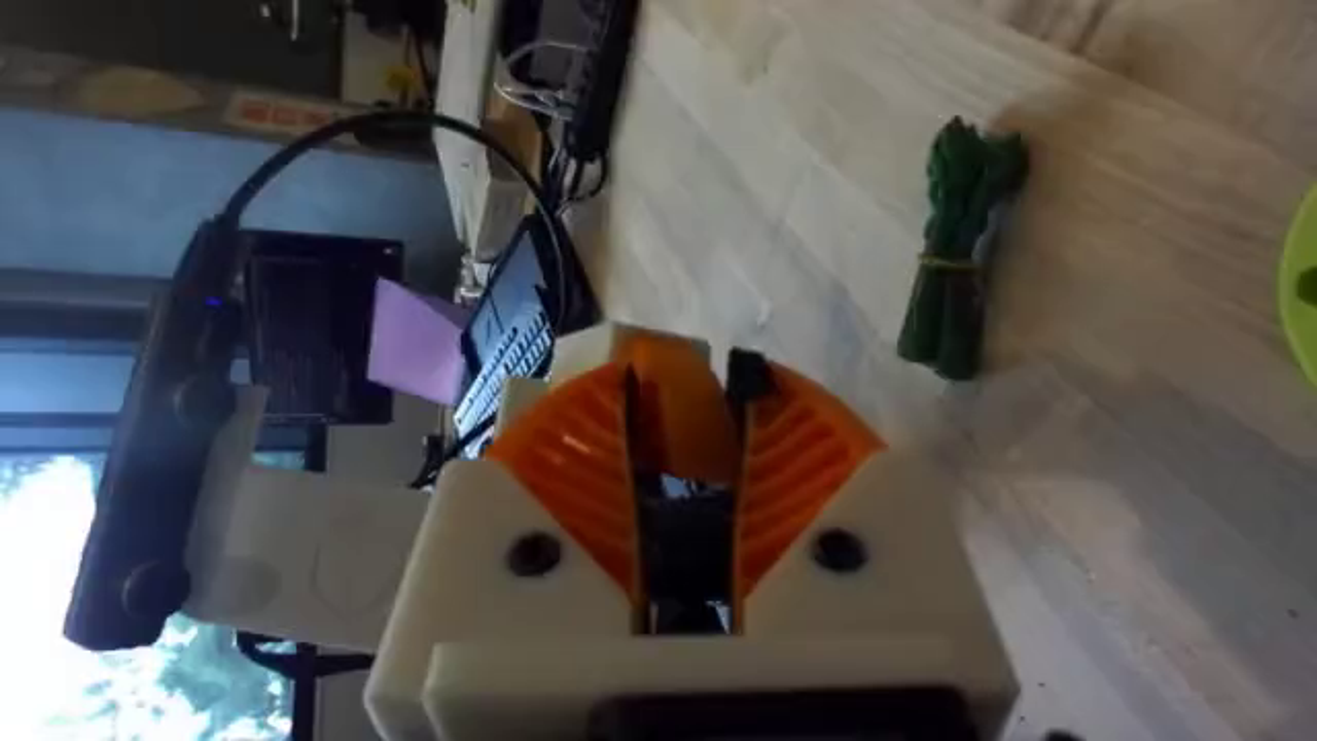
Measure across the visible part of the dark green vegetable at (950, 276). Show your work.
True size ~ 9.4 cm
Opposite edges: (929, 366), (984, 134)
Size in pixels = sqrt((984 - 929)**2 + (366 - 134)**2) = 238 px
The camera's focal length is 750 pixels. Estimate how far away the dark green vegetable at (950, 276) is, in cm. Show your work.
Distance = focal length * true size / size in pixels = 750 * 9.4 / 238 = 29.6 cm
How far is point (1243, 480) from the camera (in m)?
0.22
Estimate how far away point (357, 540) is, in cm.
26.0
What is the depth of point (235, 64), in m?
3.30
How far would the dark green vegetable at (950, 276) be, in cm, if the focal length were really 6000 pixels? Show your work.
Distance = focal length * true size / size in pixels = 6000 * 9.4 / 238 = 237.0 cm
